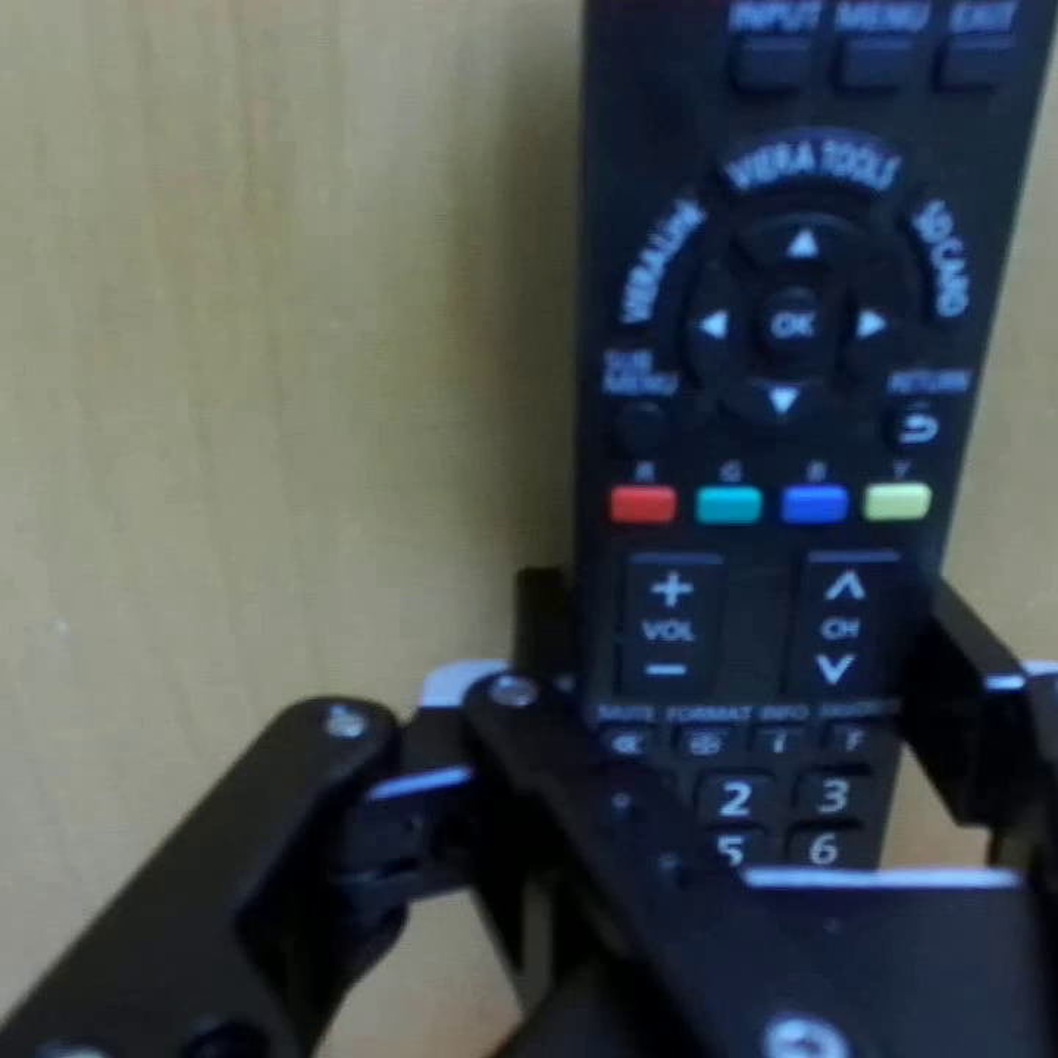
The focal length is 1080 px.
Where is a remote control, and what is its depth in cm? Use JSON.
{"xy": [807, 130], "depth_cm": 11.5}
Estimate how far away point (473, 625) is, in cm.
17.6
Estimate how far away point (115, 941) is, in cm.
8.7
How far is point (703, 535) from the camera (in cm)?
13.7
